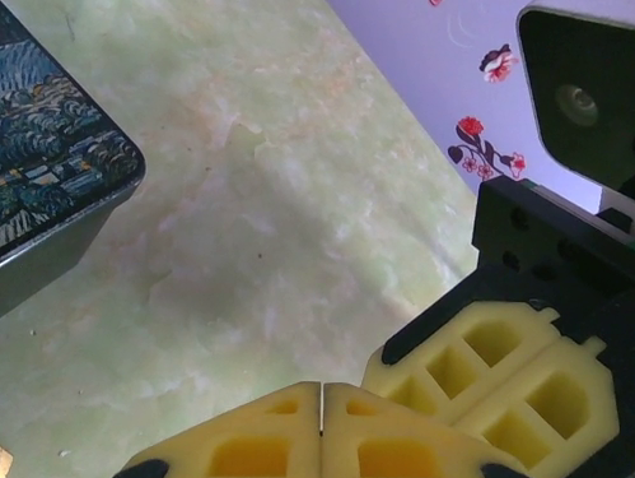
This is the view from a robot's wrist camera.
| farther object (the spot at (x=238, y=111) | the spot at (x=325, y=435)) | The spot at (x=238, y=111). |
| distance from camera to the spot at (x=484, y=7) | 585 millimetres. |
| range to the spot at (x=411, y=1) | 623 millimetres. |
